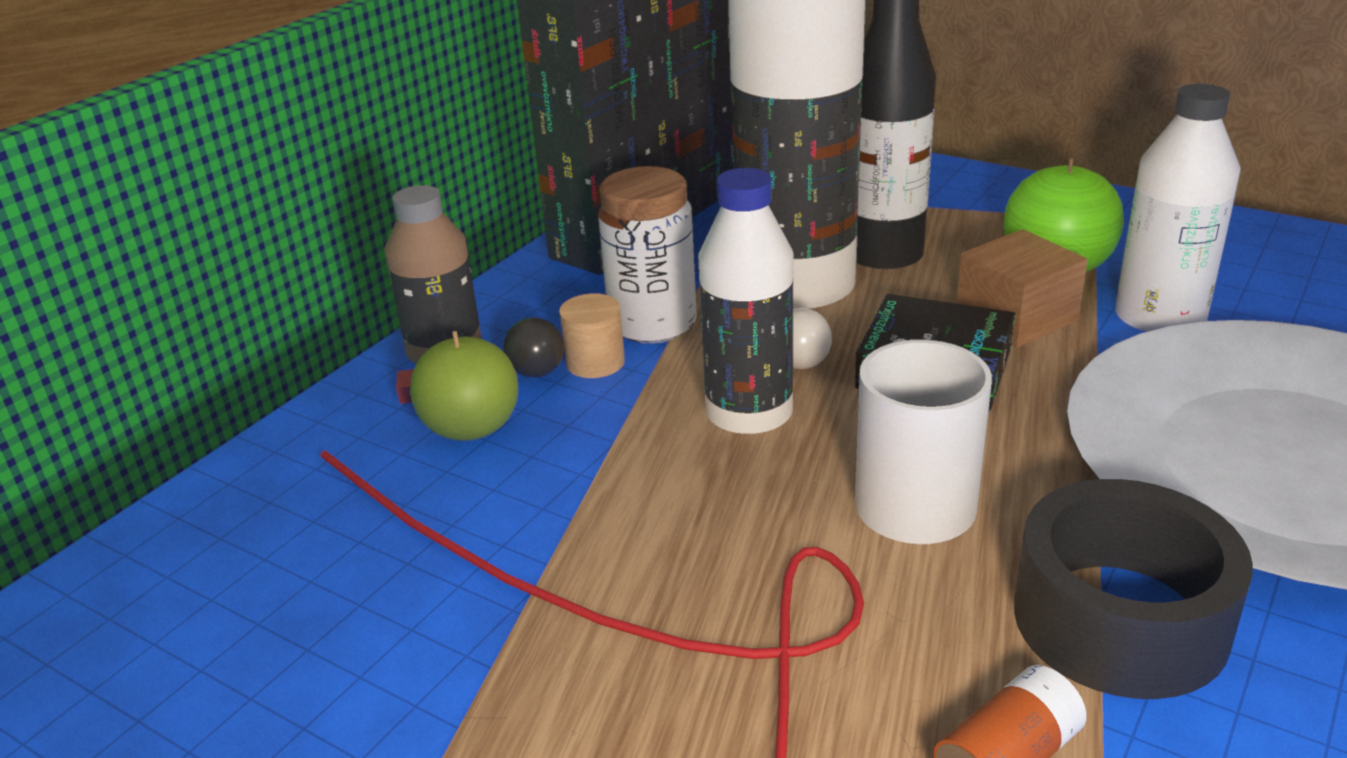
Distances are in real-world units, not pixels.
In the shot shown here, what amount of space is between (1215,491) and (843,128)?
321 mm

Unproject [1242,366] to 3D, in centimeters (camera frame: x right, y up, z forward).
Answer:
(35.5, 0.7, 74.3)

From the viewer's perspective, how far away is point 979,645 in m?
0.57

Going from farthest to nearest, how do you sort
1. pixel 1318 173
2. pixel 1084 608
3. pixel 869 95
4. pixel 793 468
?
pixel 1318 173 → pixel 869 95 → pixel 793 468 → pixel 1084 608

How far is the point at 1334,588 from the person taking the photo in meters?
0.59

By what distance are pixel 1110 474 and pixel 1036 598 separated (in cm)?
12.6

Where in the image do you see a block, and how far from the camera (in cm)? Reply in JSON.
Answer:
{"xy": [1024, 283], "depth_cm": 76.7}

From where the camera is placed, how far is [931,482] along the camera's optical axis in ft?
2.00

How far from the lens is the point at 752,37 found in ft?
2.47

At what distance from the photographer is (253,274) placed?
1031 mm

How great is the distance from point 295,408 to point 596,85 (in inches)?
11.91

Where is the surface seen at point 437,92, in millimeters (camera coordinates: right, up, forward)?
(-231, 280, 1165)

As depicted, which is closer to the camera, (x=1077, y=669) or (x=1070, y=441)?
(x=1077, y=669)

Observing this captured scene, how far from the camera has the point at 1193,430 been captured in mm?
700

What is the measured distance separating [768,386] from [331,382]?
0.987 feet

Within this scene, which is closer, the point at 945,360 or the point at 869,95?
the point at 945,360

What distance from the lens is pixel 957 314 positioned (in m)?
0.78

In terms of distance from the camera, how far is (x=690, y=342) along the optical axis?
0.82 metres
